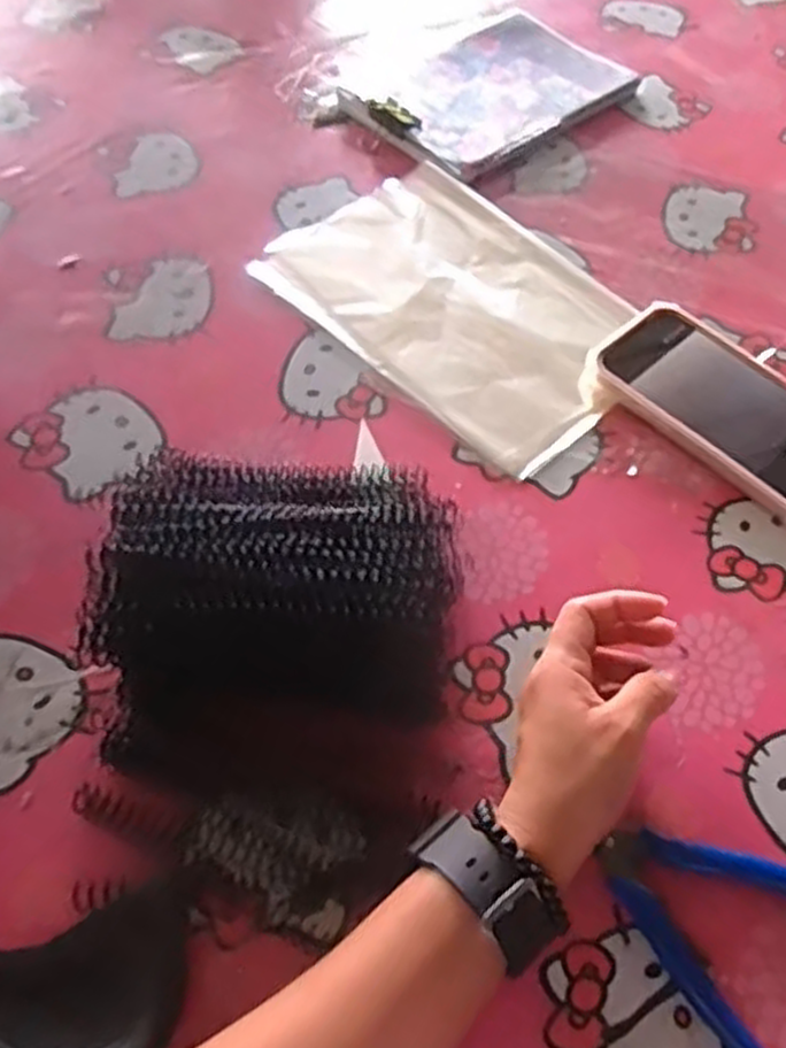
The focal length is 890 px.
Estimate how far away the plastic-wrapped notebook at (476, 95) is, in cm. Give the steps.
Edges: (314, 118), (640, 76)
Real size ≈ 27.5 cm
Size in pixels = √((640 − 314)² + (118 − 76)²) = 329 px
Distance = focal length × real size ÷ size in pixels = 890 × 27.5 ÷ 329 = 74.4 cm
